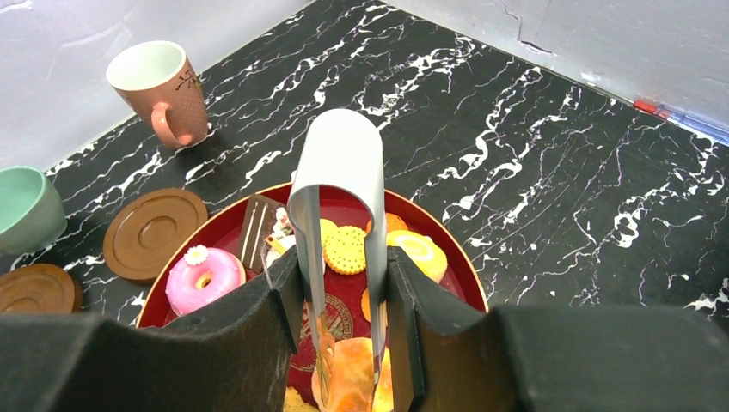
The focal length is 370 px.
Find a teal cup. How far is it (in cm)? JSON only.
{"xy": [33, 223], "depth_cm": 35.9}
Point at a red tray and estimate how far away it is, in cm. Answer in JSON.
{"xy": [342, 209], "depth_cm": 39.6}
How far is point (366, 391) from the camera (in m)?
0.27
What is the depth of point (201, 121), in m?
0.45
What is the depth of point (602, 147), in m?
0.43
